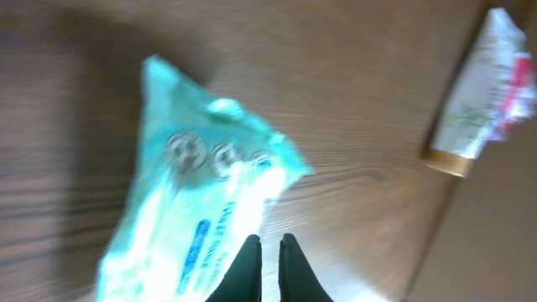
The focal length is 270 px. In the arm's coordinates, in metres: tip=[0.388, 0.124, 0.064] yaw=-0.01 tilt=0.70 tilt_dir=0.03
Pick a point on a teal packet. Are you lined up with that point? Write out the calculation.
Teal packet: at (219, 164)
Where the gripper would land if lowered straight down: (178, 173)
Gap right in the image ≈ 0.001 m
Gap up in the image ≈ 0.022 m
Image right, in the arm's axes = (cos(yaw), sin(yaw)) = (cos(-0.01), sin(-0.01)) = (1.000, -0.010)
Image up, in the arm's axes = (-sin(yaw), cos(yaw)) = (0.010, 1.000)
Move = gap right × image right + gap up × image up = 0.001 × (1.000, -0.010) + 0.022 × (0.010, 1.000) = (0.001, 0.022) m
Goal = tip + move = (0.388, 0.124) + (0.001, 0.022) = (0.389, 0.146) m
Distance to move = √(0.001² + 0.022²) = 0.022 m
Lined up (within 0.02 m)? 0.022 ≥ 0.02, so no
